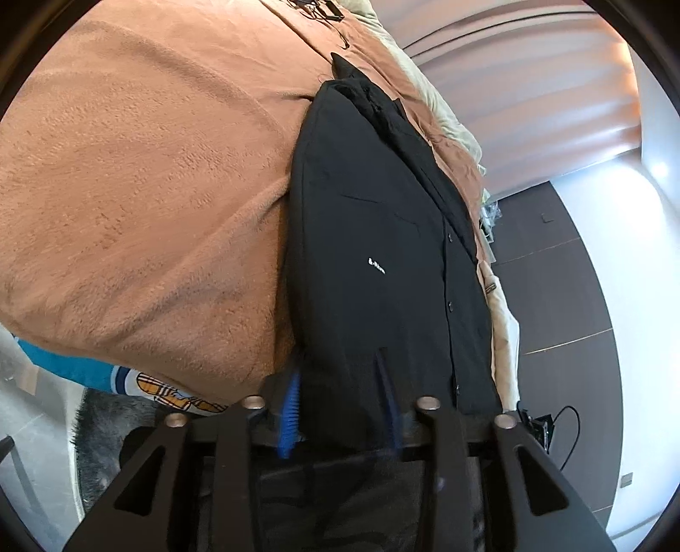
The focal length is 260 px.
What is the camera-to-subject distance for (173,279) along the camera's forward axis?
0.084 meters

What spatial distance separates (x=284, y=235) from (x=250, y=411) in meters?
0.091

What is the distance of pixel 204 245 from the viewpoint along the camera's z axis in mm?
97

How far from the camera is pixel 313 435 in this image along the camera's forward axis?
0.331ft

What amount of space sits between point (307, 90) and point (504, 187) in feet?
6.935

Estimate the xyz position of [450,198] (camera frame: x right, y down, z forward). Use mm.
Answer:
(234, -182, 484)

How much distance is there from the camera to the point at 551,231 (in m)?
1.433

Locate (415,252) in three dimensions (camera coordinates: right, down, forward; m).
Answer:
(0.075, -0.032, 0.241)

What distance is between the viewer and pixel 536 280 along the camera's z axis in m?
1.413

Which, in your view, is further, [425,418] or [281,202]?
[281,202]

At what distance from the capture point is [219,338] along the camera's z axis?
95 millimetres

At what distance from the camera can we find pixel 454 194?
20.78 inches

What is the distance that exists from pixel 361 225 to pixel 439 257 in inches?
6.36

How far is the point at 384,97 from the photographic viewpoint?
39.0 centimetres

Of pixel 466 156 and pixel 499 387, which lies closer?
pixel 499 387

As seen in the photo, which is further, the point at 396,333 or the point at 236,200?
the point at 396,333

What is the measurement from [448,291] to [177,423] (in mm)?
300

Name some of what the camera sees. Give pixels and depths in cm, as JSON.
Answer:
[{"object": "black button-up shirt", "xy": [383, 255], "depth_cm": 19.0}, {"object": "orange plush blanket", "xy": [140, 178], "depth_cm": 7.8}, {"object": "cream cloth", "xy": [506, 336], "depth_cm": 56.3}]
